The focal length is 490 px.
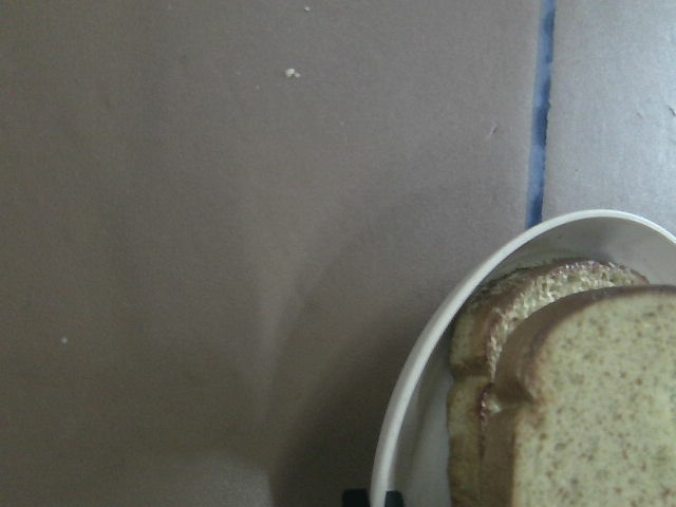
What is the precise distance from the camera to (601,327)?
15.9 cm

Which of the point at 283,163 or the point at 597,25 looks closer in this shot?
the point at 283,163

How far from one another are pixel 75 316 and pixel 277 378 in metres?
0.072

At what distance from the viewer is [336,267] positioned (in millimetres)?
197

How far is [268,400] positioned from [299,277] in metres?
0.047

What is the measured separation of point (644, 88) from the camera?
0.306 meters

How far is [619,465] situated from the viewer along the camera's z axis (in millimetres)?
154

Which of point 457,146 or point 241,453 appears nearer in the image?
point 241,453

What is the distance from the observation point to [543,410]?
0.150m

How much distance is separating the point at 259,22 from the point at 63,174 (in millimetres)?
88

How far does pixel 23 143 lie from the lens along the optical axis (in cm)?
14.6

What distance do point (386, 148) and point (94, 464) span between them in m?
0.158

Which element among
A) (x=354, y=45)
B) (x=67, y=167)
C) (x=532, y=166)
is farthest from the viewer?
(x=532, y=166)

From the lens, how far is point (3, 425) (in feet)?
0.468

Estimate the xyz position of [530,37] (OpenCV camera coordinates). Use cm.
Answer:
(10.0, -11.4, 25.5)

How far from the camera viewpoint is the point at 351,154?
201 mm

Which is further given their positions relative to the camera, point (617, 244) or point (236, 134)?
point (617, 244)

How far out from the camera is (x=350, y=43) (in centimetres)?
20.1

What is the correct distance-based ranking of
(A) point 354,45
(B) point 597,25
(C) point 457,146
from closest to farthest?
(A) point 354,45, (C) point 457,146, (B) point 597,25

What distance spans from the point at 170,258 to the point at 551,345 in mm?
127

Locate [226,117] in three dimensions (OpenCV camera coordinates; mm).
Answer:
(-40, -50, 176)

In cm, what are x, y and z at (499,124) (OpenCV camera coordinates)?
(7.9, -6.5, 24.2)

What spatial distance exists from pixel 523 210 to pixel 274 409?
0.517 ft
